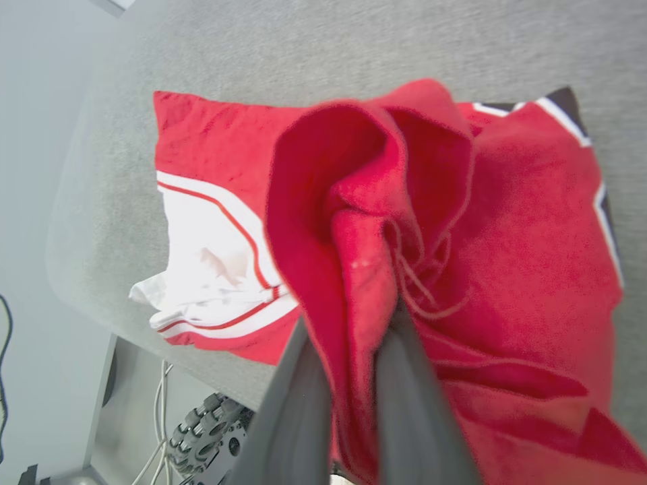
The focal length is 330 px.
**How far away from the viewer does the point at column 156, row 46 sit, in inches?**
15.4

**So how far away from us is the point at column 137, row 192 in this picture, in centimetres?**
33.7

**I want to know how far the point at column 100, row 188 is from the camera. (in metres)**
0.397

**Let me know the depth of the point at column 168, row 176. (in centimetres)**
25.2

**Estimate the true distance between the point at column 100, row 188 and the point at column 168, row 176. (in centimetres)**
20.5

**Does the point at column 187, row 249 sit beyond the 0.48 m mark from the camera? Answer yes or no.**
No.

